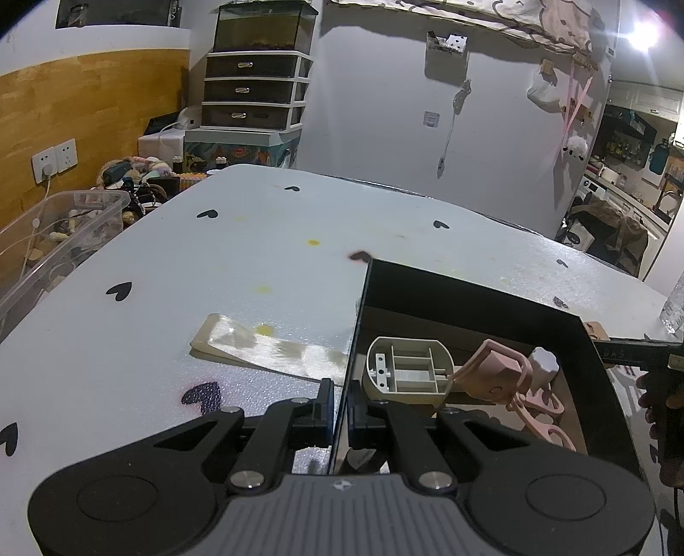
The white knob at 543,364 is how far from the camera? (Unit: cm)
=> 21.8
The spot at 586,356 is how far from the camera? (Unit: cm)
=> 20.5
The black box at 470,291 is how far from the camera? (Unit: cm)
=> 23.4
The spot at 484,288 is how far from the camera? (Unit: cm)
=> 23.1
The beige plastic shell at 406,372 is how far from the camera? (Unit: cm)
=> 22.3
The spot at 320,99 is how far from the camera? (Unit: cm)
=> 100.8
